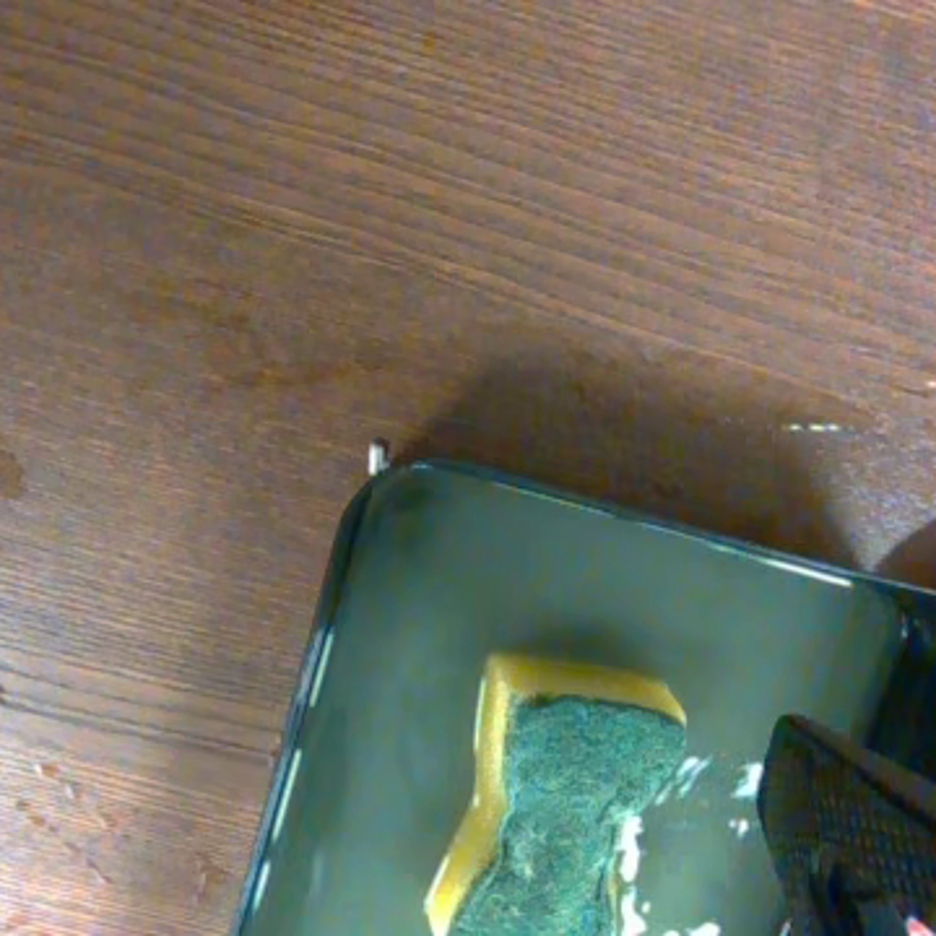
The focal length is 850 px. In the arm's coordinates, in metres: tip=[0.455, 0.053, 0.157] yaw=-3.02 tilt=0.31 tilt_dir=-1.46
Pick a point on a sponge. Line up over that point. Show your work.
Sponge: at (578, 731)
Where the gripper would land: (348, 501)
Error right in the image ~ 0.066 m
Error up in the image ~ -0.061 m
Image right, in the arm's axes = (cos(yaw), sin(yaw)) = (cos(-3.02), sin(-3.02)) = (-0.993, -0.121)
Image up, in the arm's axes = (-sin(yaw), cos(yaw)) = (0.121, -0.993)
Move = error right * image right + error up * image up = 0.066 * (-0.993, -0.121) + (-0.061) * (0.121, -0.993) = (-0.073, 0.053) m
Goal = tip + move = (0.455, 0.053) + (-0.073, 0.053) = (0.382, 0.106) m
Length of the move = sqrt((-0.073)**2 + 0.053**2) = 0.090 m
Lined up to begin with (within 0.02 m)? 0.090 >= 0.02, so no
